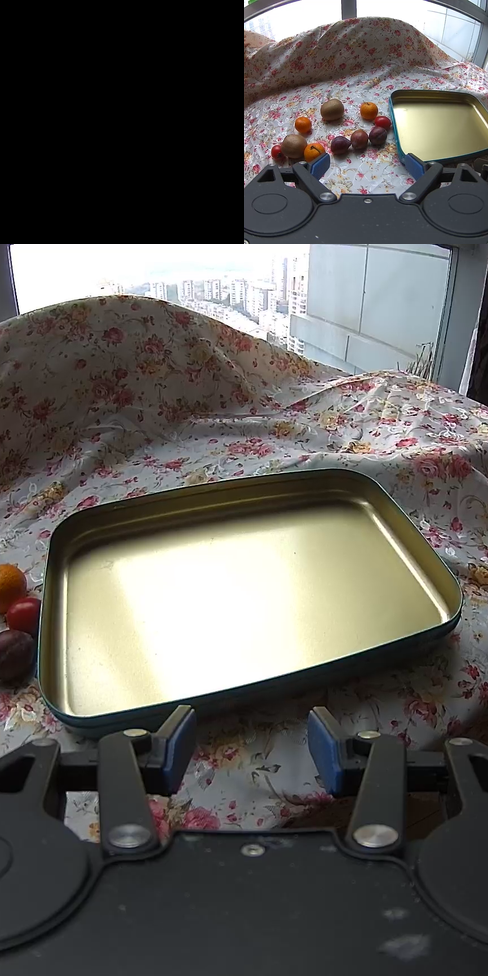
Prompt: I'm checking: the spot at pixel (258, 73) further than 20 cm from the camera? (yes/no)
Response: yes

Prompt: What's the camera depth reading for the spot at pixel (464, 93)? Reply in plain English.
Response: Depth: 36 cm.

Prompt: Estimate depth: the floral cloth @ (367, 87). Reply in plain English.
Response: I'd say 43 cm.

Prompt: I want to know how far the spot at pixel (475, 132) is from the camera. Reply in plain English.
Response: Roughly 29 cm.

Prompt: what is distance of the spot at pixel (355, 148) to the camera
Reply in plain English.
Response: Roughly 28 cm.

